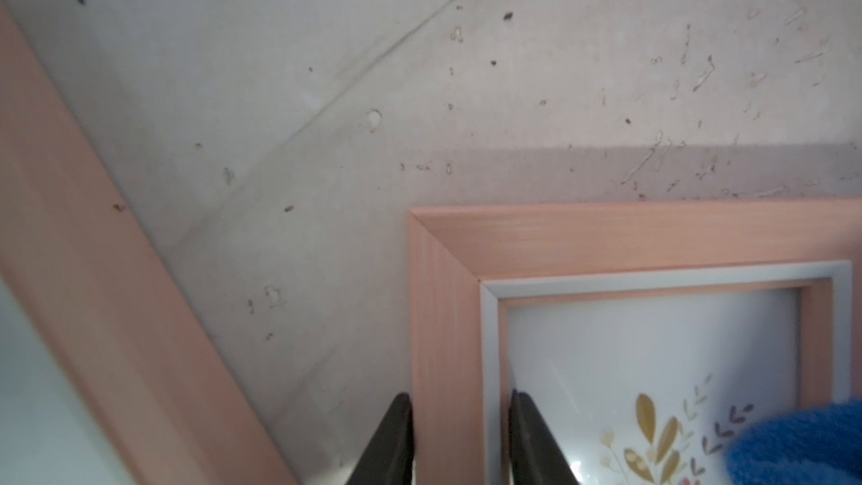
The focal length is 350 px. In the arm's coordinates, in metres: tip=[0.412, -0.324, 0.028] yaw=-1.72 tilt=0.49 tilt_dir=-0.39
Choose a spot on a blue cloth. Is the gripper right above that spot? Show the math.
Blue cloth: pixel (858, 464)
Where the gripper would land: (469, 412)
Offset right in the image: about 0.106 m
Offset up in the image: about -0.014 m
Image right, in the arm's axes = (cos(yaw), sin(yaw)) = (cos(-1.72), sin(-1.72)) = (-0.149, -0.989)
Image up, in the arm's axes = (-sin(yaw), cos(yaw)) = (0.989, -0.149)
Move = offset right * image right + offset up * image up = 0.106 * (-0.149, -0.989) + (-0.014) * (0.989, -0.149) = (-0.030, -0.103) m
Target = tip + move = (0.412, -0.324) + (-0.030, -0.103) = (0.382, -0.427) m
Distance to move = sqrt((-0.030)^2 + (-0.103)^2) = 0.107 m
Lined up (within 0.02 m)? 0.107 >= 0.02, so no
